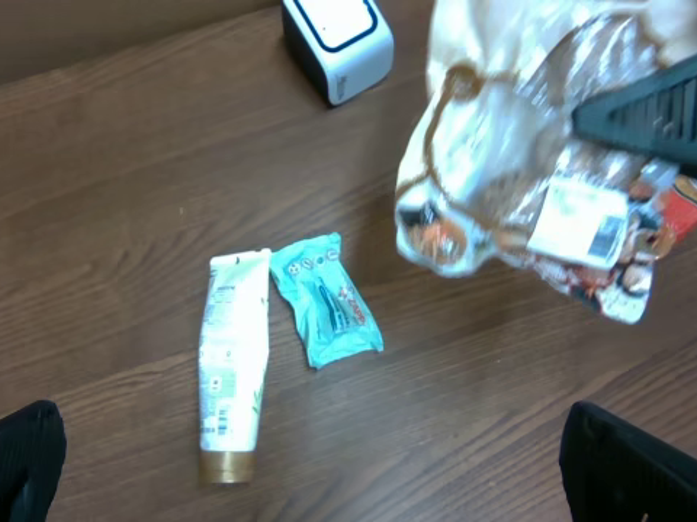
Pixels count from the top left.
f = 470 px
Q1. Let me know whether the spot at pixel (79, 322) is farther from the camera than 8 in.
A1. Yes

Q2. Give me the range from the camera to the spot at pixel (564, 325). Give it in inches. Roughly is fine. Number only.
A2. 20

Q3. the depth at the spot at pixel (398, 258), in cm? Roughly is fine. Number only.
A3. 51

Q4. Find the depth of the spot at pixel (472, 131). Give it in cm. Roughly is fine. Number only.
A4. 28

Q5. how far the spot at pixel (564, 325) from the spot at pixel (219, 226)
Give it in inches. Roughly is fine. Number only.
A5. 15

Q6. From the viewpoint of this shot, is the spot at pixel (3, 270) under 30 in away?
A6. Yes

